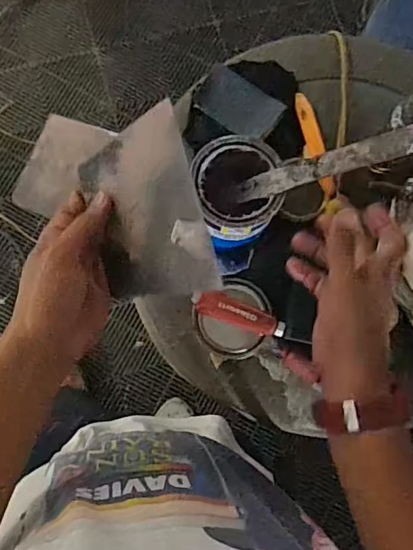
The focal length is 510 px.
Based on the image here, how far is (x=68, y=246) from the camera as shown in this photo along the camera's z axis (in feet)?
1.233

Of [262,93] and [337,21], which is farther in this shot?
[337,21]

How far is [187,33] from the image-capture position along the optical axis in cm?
165.7

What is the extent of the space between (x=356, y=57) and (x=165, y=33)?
0.644 m

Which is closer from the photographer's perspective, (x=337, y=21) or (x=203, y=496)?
(x=203, y=496)

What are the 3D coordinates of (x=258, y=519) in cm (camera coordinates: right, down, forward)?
(3.8, 17.9, 37.2)

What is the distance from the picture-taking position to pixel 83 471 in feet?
1.388

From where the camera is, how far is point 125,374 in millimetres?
1434

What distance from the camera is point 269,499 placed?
1.333 feet

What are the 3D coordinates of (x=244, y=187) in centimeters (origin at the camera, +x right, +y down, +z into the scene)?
(4.3, -10.0, 58.3)

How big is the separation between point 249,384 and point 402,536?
11.35 inches

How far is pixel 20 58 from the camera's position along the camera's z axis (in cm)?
151.8

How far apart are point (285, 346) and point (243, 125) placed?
0.965 feet

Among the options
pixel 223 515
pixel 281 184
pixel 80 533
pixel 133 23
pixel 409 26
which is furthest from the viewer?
pixel 133 23

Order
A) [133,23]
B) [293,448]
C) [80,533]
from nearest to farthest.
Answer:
[80,533]
[293,448]
[133,23]

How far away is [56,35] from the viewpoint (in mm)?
1550

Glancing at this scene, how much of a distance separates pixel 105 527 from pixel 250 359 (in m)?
0.340

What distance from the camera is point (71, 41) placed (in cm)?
156.2

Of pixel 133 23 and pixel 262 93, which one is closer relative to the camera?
pixel 262 93

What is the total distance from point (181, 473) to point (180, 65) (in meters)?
1.508

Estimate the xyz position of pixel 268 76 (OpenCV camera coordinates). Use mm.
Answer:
(83, -271, 696)

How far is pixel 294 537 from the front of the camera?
373 mm

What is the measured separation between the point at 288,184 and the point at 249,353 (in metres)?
0.221
